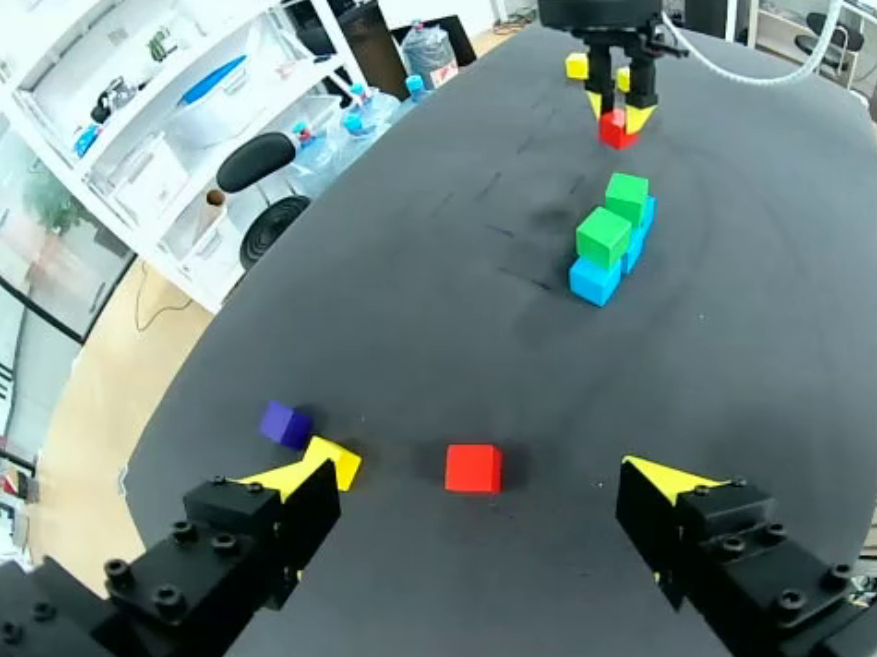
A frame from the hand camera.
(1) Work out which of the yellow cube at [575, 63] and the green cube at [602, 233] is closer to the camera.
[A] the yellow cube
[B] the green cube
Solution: [B] the green cube
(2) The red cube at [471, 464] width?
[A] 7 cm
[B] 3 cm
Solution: [B] 3 cm
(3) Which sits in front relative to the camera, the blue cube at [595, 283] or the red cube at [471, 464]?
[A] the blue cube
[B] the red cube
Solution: [B] the red cube
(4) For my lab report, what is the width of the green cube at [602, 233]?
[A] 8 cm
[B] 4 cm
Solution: [B] 4 cm
